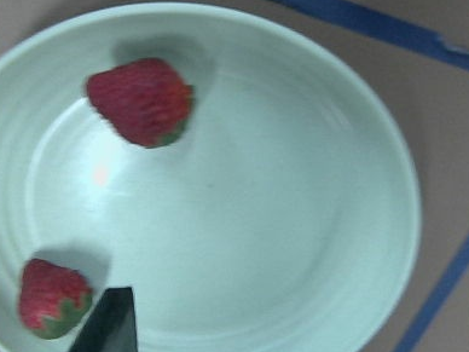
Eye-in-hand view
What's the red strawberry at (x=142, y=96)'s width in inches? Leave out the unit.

1.4

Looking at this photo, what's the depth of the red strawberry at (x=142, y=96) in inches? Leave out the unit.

8.4

